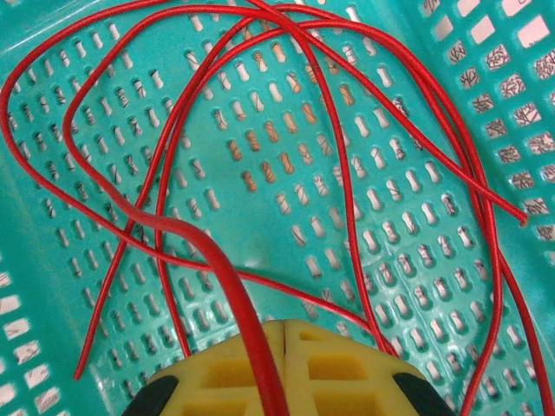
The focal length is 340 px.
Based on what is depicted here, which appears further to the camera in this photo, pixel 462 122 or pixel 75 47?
pixel 75 47

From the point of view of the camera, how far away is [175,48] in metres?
0.15

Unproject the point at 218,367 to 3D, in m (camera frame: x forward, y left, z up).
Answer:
(0.070, 0.013, -0.033)

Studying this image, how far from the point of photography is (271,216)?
147mm

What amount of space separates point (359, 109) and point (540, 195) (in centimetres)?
7.4

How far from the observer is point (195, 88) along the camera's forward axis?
5.84 inches

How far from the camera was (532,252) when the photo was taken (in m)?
0.13

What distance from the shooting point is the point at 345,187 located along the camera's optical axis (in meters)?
0.14

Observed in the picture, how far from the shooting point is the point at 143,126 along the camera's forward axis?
152 millimetres

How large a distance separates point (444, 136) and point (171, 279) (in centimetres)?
13.3

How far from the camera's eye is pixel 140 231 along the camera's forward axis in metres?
0.15

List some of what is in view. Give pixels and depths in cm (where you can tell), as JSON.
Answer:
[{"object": "red cable", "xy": [232, 282]}, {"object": "teal basket", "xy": [78, 347], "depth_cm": 15.1}]

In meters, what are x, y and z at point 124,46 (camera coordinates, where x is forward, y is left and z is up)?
(0.152, 0.071, 0.073)

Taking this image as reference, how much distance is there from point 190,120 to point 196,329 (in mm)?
93

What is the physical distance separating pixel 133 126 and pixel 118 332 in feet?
0.31

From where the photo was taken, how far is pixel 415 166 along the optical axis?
14.3 centimetres
